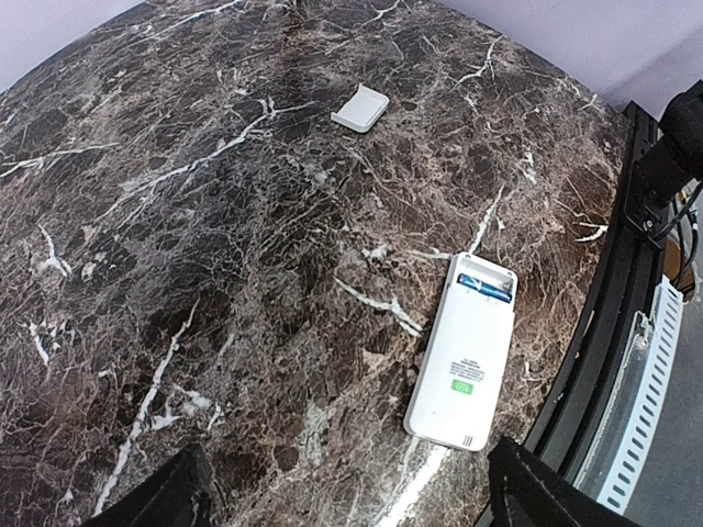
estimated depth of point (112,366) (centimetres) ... 22
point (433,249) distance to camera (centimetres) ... 28
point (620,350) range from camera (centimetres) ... 26
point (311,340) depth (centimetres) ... 24
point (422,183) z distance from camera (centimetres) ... 31
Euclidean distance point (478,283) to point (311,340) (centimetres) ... 12
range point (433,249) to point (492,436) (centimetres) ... 15
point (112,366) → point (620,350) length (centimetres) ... 40
